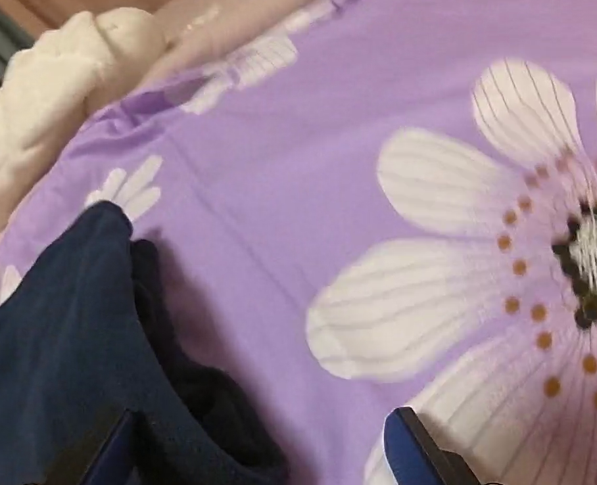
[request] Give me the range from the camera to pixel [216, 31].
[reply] 499mm.
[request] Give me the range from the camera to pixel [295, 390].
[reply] 130mm.
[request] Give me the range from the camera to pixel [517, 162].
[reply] 148mm.
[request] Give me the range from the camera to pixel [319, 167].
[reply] 225mm.
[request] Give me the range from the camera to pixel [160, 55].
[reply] 582mm.
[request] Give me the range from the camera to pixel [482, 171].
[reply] 151mm.
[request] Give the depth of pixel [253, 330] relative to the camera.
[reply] 162mm.
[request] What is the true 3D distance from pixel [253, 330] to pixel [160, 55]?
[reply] 579mm.
